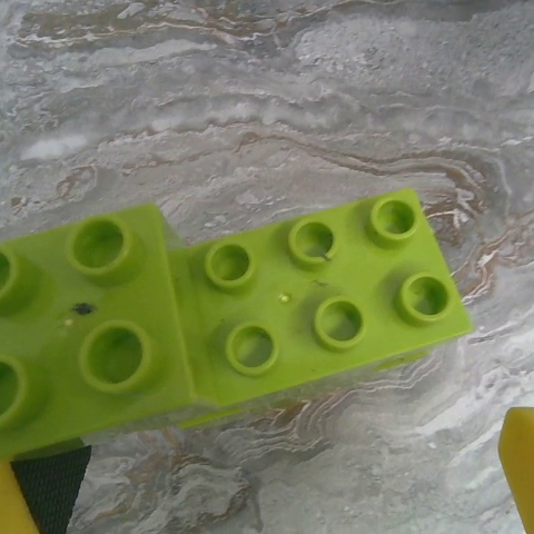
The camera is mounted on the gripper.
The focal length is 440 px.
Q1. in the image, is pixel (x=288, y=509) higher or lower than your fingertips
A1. lower

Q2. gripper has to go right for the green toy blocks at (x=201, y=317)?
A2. no

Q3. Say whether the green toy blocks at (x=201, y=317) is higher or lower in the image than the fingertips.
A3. higher

